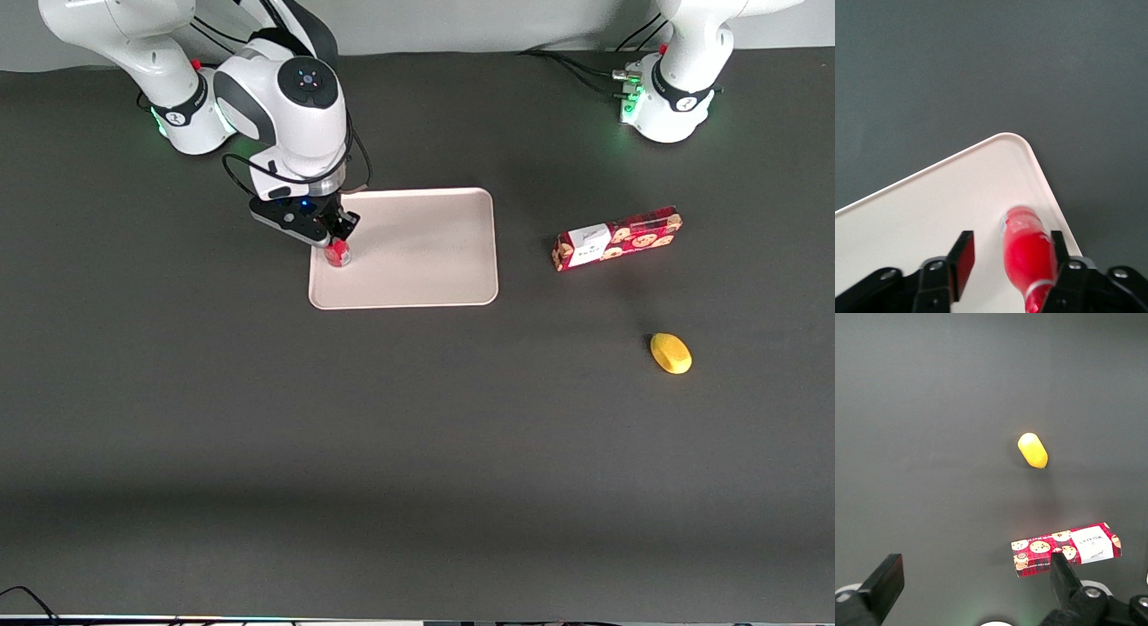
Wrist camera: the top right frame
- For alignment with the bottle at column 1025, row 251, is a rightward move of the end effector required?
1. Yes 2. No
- 1
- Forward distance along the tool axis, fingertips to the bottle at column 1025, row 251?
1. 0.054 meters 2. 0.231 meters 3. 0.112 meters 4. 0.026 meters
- 4
